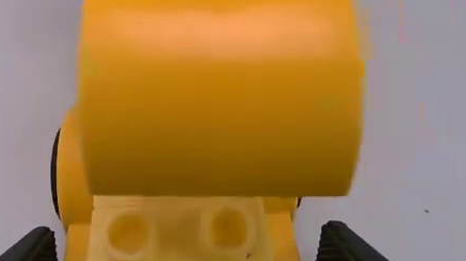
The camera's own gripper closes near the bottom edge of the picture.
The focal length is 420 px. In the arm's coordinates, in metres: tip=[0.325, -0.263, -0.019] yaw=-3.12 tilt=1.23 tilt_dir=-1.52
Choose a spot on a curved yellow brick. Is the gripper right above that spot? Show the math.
Curved yellow brick: at (214, 83)
Going straight down, the gripper lands at: (188, 248)
Offset right in the picture ≈ 0.008 m
Offset up in the picture ≈ -0.007 m (as if seen from straight overhead; perspective puts the point's pixel above the landing spot)
Picture right, in the arm's axes = (cos(yaw), sin(yaw)) = (cos(-3.12), sin(-3.12)) = (-1.000, -0.022)
Picture up, in the arm's axes = (-sin(yaw), cos(yaw)) = (0.022, -1.000)
Move = offset right × picture right + offset up × picture up = 0.008 × (-1.000, -0.022) + (-0.007) × (0.022, -1.000) = (-0.008, 0.007) m
New position = tip + move = (0.325, -0.263) + (-0.008, 0.007) = (0.317, -0.256) m
Distance to move = √((-0.008)² + 0.007²) = 0.011 m
Lined up (within 0.02 m)? 0.011 < 0.02, so yes
